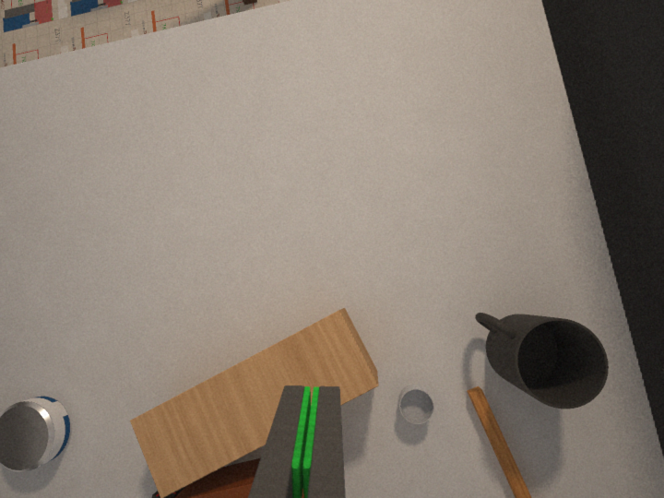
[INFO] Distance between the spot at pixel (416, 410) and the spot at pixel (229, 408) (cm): 22.0 centimetres
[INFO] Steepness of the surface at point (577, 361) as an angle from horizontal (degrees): 90°
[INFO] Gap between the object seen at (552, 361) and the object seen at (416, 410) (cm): 8.2 centimetres
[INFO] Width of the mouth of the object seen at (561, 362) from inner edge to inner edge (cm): 8.0 centimetres
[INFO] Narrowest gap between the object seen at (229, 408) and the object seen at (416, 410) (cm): 3.7 centimetres
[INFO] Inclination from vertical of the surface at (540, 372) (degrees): 89°
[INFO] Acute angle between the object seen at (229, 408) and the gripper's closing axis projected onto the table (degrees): 28°
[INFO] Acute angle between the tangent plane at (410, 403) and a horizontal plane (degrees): 0°
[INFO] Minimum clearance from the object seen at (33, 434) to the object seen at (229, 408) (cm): 13.9 centimetres
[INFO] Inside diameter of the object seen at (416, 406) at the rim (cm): 3.7 centimetres
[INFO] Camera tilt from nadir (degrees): 9°
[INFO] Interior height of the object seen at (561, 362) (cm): 9.5 centimetres
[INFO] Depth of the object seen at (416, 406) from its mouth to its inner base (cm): 2.1 centimetres
